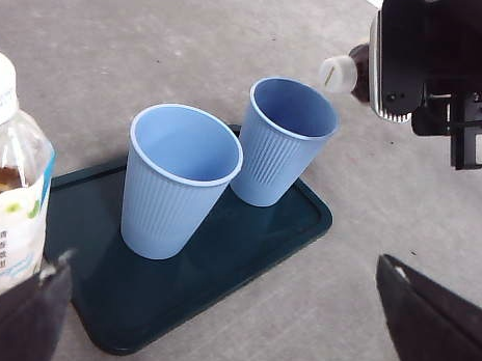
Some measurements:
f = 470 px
**Question:** Need the blue cup at (292, 120)'s length.
**Answer:** 12.3 centimetres

